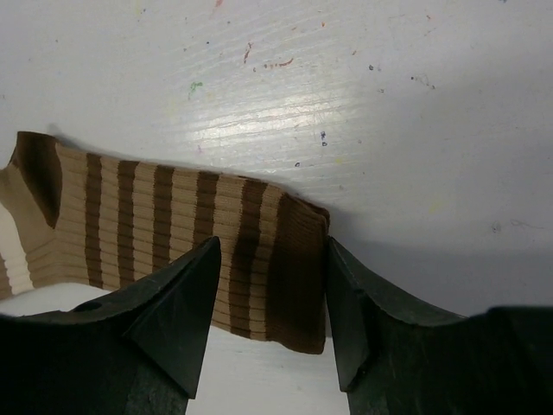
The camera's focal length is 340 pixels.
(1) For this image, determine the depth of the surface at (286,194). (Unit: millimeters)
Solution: About 150 millimeters.
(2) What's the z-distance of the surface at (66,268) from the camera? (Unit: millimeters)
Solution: The surface at (66,268) sits about 209 millimeters away.
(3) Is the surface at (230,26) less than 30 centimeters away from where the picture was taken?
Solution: yes
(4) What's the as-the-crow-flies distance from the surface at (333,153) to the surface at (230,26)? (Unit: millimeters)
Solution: About 75 millimeters.
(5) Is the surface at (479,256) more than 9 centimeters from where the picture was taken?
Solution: yes
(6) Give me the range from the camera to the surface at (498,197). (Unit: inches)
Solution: About 4.9 inches.
